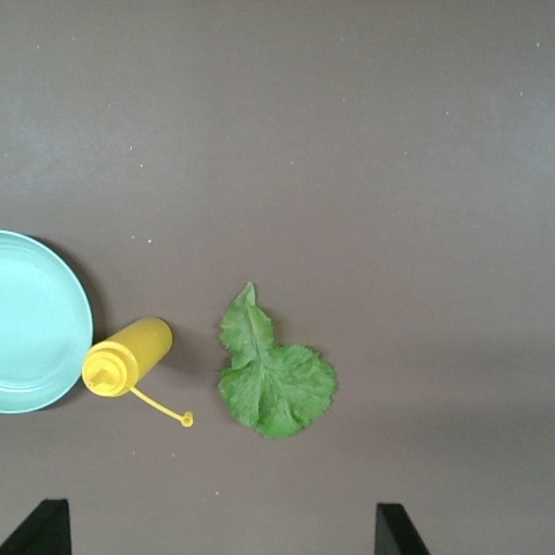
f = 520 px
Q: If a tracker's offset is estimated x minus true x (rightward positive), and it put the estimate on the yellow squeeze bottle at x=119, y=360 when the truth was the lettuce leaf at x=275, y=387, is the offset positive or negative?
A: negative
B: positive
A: A
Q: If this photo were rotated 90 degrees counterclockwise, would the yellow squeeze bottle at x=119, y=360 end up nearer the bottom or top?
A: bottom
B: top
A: A
